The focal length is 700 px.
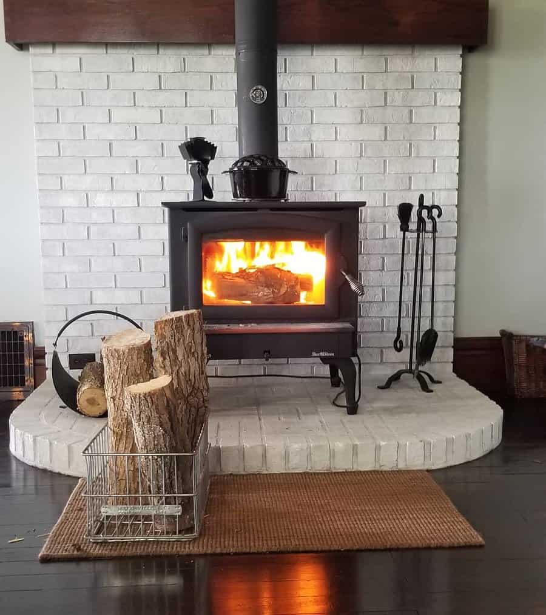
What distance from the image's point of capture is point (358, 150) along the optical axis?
10.6 ft

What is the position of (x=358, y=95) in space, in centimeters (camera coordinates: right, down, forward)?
(39, -97, 320)

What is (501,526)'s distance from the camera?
198 centimetres

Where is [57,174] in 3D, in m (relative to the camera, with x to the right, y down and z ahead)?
(-0.98, -0.60, 3.16)

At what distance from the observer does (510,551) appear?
184cm

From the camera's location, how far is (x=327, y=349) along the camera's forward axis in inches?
105

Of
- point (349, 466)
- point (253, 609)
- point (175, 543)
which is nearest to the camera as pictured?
point (253, 609)

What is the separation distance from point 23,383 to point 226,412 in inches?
48.4

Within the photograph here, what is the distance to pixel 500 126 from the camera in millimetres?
3328

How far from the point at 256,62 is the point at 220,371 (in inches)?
54.7

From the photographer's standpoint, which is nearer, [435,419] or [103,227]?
[435,419]

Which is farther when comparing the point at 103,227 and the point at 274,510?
the point at 103,227

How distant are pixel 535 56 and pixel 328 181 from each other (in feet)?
3.77

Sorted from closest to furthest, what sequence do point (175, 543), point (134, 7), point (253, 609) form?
point (253, 609) → point (175, 543) → point (134, 7)

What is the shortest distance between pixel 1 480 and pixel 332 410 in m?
1.21

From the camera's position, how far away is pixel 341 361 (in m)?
2.69

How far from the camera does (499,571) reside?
174cm

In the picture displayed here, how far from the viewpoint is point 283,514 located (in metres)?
2.04

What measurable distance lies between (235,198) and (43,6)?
1233 millimetres

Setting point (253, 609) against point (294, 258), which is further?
point (294, 258)

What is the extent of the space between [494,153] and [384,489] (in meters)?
1.88

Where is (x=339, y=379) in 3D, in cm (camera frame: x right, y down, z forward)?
(29, 32, 310)

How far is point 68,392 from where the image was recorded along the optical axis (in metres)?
2.69
